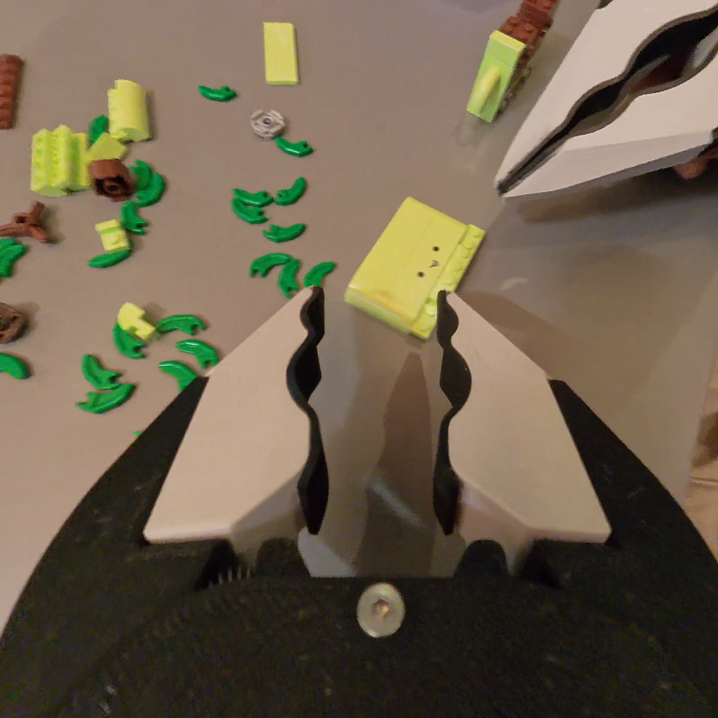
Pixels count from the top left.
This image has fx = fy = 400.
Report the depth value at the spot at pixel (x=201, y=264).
18.2 centimetres
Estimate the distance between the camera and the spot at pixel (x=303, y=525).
7.7 centimetres
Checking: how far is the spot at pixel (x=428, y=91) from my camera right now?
22.1 centimetres
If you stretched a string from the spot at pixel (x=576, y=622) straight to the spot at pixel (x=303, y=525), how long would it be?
4.6 centimetres
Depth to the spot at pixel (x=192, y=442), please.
8.1 centimetres
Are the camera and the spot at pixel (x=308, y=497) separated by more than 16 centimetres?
no
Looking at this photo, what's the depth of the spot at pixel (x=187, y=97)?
21.2 centimetres
